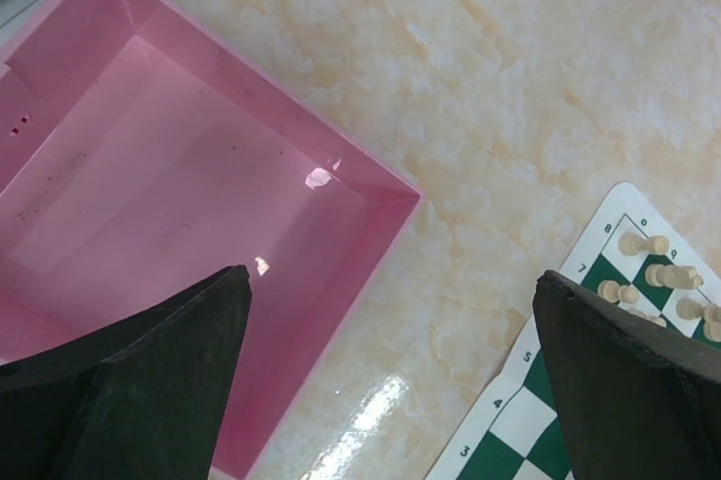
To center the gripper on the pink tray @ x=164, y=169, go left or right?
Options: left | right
left
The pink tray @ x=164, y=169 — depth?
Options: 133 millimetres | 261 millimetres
261 millimetres
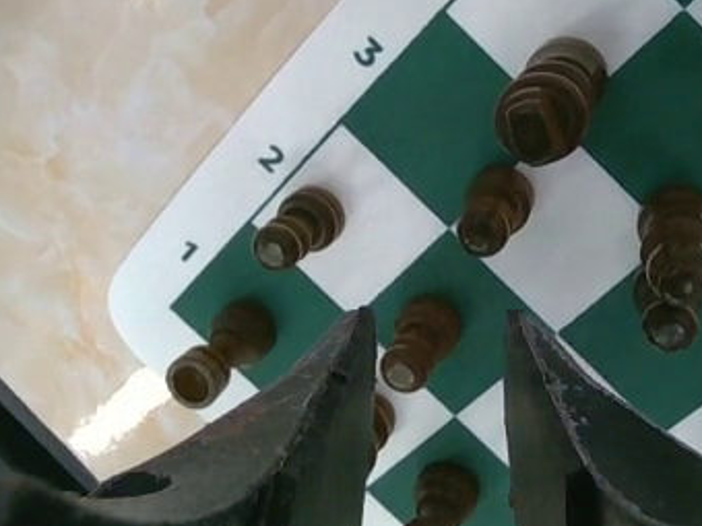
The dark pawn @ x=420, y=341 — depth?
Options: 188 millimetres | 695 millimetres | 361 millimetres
188 millimetres
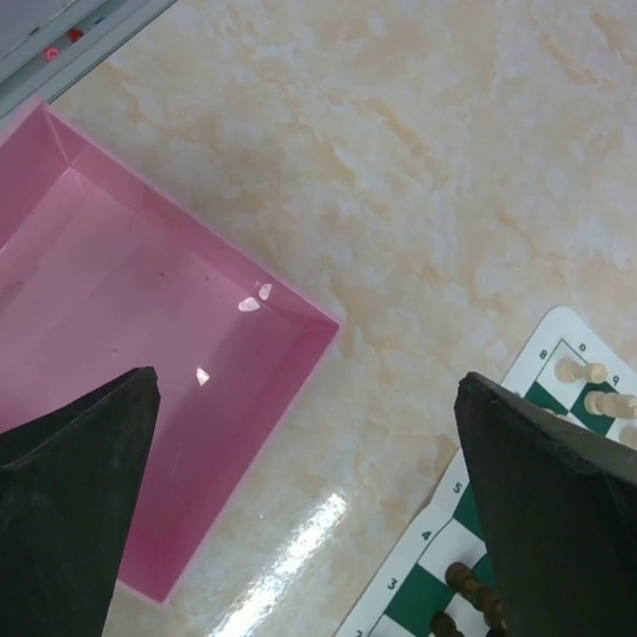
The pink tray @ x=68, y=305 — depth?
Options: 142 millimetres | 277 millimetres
277 millimetres
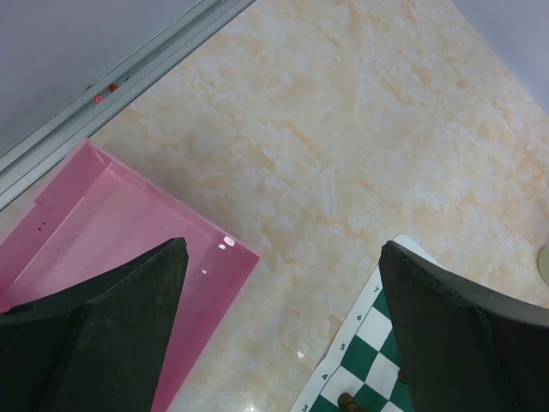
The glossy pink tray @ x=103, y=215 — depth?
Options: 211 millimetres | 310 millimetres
310 millimetres
